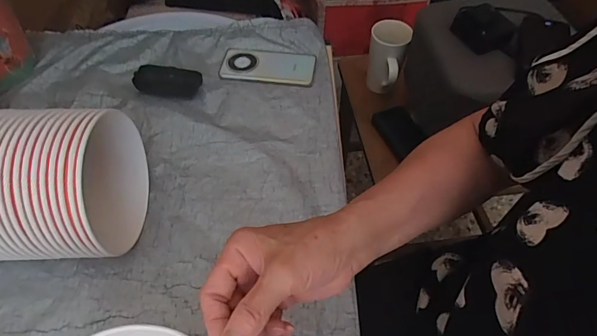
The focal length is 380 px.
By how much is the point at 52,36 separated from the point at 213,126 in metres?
0.404

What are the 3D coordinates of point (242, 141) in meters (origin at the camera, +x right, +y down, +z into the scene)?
(-0.082, -0.039, 0.558)

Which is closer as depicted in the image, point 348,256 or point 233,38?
point 348,256

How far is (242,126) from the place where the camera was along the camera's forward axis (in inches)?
22.83

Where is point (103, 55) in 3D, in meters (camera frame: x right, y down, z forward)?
(-0.347, -0.200, 0.670)

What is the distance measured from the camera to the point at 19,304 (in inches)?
16.65

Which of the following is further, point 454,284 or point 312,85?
point 312,85

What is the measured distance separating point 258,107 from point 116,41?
1.014 feet

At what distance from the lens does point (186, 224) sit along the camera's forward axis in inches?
19.16

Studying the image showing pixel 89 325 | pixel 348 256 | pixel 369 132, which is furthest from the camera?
pixel 369 132

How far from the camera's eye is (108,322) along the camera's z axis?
0.414 meters

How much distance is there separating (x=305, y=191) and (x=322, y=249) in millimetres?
250

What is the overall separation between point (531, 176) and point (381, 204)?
0.124 meters

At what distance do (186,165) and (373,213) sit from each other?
12.87 inches

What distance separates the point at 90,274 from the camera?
44.8 cm

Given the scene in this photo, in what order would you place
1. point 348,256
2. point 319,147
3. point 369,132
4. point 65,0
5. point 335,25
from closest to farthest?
1. point 348,256
2. point 319,147
3. point 369,132
4. point 65,0
5. point 335,25

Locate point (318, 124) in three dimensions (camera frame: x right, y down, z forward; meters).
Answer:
(0.031, -0.067, 0.588)

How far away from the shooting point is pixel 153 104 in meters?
0.599

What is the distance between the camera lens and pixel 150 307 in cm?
42.7

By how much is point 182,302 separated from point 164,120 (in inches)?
11.14

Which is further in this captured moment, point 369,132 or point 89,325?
point 369,132

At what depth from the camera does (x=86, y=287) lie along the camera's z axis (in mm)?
437

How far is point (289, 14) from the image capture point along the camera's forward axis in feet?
3.493
